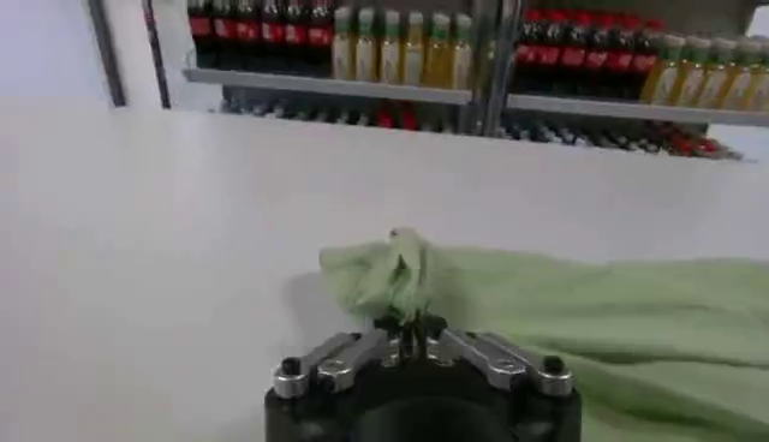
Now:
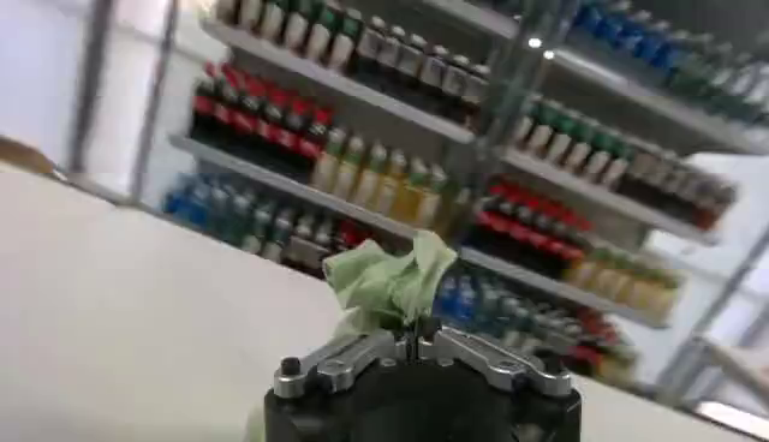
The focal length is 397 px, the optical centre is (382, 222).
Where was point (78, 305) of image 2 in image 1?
[89, 174]
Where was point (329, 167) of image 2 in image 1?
[345, 50]
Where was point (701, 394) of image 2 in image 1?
out of view
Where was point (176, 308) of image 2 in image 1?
[186, 164]
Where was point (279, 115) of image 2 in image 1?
[275, 9]
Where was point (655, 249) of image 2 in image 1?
[763, 39]
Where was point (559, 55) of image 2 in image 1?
out of view
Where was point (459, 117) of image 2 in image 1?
out of view
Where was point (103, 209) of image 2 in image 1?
[109, 111]
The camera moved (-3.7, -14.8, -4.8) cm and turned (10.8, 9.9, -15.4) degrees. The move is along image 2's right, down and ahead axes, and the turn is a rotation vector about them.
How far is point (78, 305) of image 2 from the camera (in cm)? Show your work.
In image 1: (89, 174)
Lens distortion: small
Corrected for the turn = (89, 174) rotated by (-10.8, -9.9, 15.4) degrees = (-5, 151)
Parallax in y = 151 - 305 = -154 px
Pixels from centre = 151 - 222 = -71 px
Depth = (focal length * move down - pixels from centre * move ahead) / parallax = (397 * (-14.8) - (-71) * (-4.8)) / (-154) = (-5875.6 - 340.8) / (-154) = -6216.4 / (-154) = 40.4 cm
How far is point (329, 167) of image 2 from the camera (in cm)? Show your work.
In image 1: (345, 50)
Lens distortion: small
Corrected for the turn = (345, 50) rotated by (-10.8, -9.9, 15.4) degrees = (315, 117)
Parallax in y = 117 - 167 = -50 px
Pixels from centre = 117 - 222 = -105 px
Depth = (focal length * move down - pixels from centre * move ahead) / parallax = (397 * (-14.8) - (-105) * (-4.8)) / (-50) = (-5875.6 - 504) / (-50) = -6379.6 / (-50) = 127.6 cm
